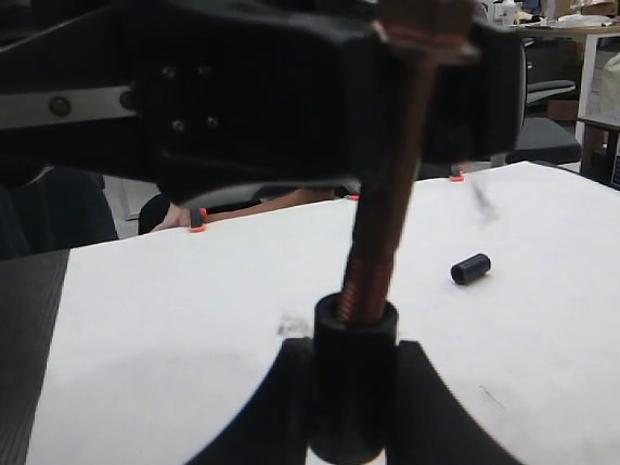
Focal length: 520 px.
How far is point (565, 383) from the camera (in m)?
0.32
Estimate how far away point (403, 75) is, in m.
0.08
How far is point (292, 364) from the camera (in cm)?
9.9
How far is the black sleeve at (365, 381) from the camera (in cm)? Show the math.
Physical span ≈ 1.6 cm
Edge pixels: (310, 377), (395, 384)
Apparent span = √((395 − 310)² + (384 − 377)²) = 85 px
Distance = focal length × physical span ÷ apparent span = 520 × 1.6 ÷ 85 = 9.8 cm
